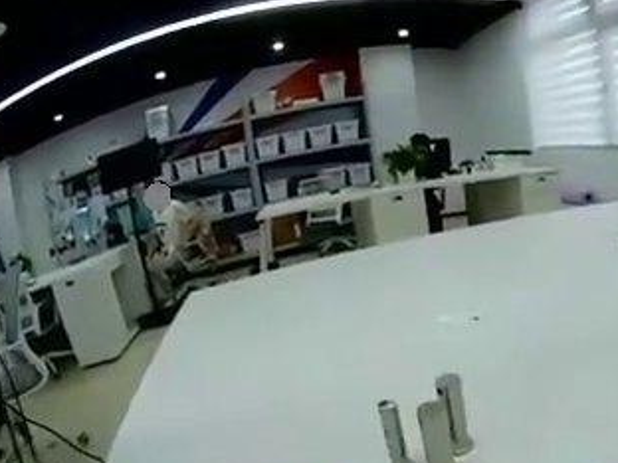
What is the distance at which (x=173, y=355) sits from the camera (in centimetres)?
64.2

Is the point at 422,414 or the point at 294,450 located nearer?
the point at 422,414

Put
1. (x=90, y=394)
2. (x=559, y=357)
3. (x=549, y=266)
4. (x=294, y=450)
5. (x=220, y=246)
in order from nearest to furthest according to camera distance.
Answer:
(x=294, y=450)
(x=559, y=357)
(x=549, y=266)
(x=90, y=394)
(x=220, y=246)

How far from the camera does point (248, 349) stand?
59.1 cm

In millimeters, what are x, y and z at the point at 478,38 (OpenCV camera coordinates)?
(2021, -2687, 4891)

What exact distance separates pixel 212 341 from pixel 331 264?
42.2cm

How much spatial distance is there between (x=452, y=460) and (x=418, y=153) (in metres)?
3.454

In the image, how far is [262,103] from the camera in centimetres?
540.4

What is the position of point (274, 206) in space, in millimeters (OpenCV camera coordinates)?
(-319, -227, 3804)

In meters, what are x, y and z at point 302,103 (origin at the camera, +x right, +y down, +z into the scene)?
(-0.169, -1.667, 5.362)

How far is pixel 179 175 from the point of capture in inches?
211.63

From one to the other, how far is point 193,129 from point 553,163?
4.465 m

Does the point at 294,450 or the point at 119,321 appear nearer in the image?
the point at 294,450

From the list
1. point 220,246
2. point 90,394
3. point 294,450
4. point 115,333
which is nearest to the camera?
point 294,450

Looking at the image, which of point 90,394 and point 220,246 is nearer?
point 90,394

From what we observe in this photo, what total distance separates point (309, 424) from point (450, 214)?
4.475 metres

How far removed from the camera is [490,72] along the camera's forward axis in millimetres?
4721

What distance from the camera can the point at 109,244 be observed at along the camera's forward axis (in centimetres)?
420.9

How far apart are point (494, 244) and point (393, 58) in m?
5.271

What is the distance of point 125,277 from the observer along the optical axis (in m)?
3.661

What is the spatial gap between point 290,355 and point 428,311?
0.206 metres

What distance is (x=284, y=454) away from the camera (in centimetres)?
33.0

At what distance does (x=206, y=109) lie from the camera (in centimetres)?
567.4
